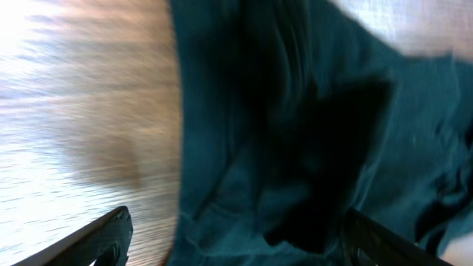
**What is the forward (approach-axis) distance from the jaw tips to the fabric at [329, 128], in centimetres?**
About 4.3 centimetres.

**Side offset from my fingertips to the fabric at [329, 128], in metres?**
Right 0.049 metres.

